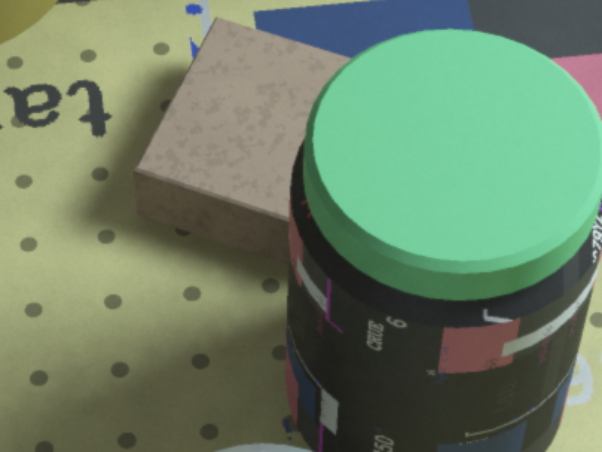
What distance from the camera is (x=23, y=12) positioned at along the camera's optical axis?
65.1 centimetres

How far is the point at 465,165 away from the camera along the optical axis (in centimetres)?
49.1

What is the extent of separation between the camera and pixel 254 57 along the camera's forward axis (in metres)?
0.624

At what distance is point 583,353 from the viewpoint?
596 millimetres

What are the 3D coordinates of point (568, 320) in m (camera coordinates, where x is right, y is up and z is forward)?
(0.063, -0.022, 0.511)

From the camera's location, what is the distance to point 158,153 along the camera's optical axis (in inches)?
23.76

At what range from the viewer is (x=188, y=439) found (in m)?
0.578

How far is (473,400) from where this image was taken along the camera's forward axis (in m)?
0.518

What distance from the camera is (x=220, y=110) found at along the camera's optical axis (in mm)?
612

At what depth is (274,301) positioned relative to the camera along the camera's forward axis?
1.981 ft

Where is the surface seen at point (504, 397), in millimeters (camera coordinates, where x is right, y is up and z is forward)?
(49, -41, 522)

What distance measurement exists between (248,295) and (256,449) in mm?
180

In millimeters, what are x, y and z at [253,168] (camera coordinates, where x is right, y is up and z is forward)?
(-13, 16, 601)
